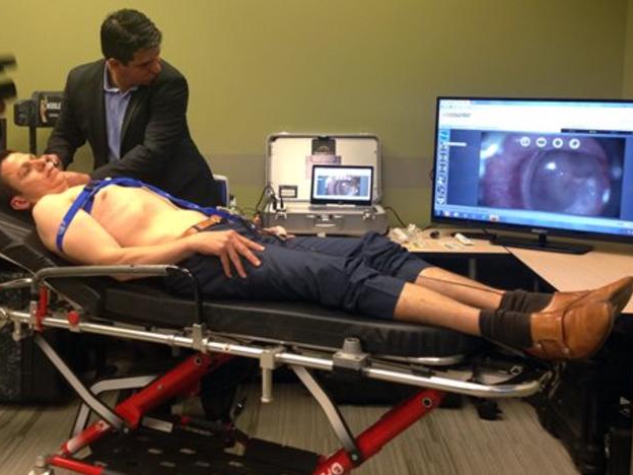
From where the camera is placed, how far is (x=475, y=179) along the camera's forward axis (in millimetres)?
3047

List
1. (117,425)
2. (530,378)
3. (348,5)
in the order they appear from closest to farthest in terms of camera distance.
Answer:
(530,378) → (117,425) → (348,5)

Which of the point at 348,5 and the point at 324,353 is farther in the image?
the point at 348,5

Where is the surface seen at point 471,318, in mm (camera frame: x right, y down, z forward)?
(359, 187, 1656)

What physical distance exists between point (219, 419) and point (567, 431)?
122 centimetres

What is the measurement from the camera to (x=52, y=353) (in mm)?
2036

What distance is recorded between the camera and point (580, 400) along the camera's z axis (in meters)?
2.41

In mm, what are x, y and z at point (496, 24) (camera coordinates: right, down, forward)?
(828, -977, 3276)

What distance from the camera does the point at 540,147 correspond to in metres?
2.89

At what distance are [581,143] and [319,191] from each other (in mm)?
1134

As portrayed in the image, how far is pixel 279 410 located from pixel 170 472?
0.99 meters

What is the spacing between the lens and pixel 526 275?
336 cm

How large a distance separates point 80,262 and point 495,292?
1146mm

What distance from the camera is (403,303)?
5.73 feet

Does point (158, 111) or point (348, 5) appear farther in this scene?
point (348, 5)

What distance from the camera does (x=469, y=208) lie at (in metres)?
3.08

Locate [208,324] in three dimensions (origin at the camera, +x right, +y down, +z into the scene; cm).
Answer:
(-28, 22, 185)

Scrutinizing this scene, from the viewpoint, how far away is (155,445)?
2085 mm

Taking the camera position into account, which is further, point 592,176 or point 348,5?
point 348,5

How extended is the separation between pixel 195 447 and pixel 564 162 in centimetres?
178

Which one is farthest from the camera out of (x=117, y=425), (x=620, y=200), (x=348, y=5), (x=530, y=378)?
(x=348, y=5)

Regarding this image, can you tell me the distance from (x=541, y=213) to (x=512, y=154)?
0.88ft

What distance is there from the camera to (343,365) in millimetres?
1647
